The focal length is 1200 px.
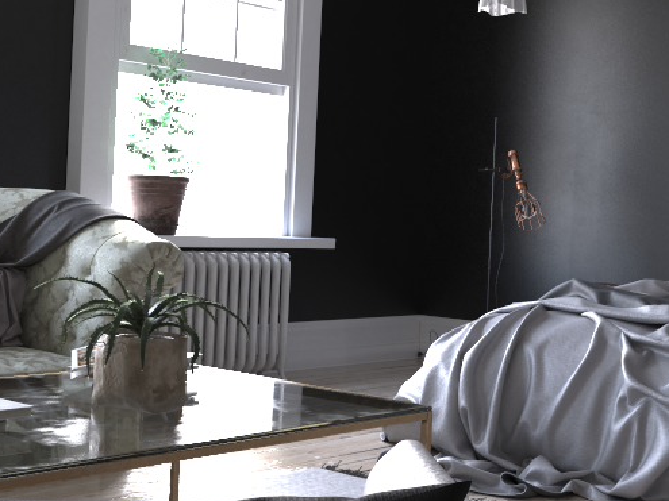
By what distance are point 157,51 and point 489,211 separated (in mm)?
2894

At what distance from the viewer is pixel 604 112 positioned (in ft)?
26.6

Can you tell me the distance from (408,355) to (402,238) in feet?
2.93

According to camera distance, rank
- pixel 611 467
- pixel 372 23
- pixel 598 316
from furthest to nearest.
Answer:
1. pixel 372 23
2. pixel 598 316
3. pixel 611 467

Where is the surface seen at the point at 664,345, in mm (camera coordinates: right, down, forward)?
(1364, 392, 4884)

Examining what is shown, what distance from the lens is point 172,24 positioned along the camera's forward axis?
23.6 ft

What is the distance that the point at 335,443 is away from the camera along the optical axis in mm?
5720

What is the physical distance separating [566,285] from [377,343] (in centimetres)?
302

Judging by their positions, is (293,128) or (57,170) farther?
(293,128)

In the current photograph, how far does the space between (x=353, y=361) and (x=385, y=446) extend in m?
2.93

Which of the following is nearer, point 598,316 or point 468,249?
point 598,316

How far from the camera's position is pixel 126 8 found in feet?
22.6

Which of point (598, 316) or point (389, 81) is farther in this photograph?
point (389, 81)

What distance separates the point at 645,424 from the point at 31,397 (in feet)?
8.34

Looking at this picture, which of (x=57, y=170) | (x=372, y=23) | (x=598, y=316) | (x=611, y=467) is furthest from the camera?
(x=372, y=23)

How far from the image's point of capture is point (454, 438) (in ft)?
17.0

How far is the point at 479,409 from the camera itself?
5221 millimetres

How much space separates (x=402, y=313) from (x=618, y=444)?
14.1 feet

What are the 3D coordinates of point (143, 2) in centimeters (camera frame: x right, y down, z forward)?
(-110, -145, 702)

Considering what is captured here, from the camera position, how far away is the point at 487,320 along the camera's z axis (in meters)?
5.65

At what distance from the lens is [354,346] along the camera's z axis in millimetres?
8627

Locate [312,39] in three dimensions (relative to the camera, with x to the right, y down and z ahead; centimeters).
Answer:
(-14, -141, 798)

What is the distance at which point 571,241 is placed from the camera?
8.30m
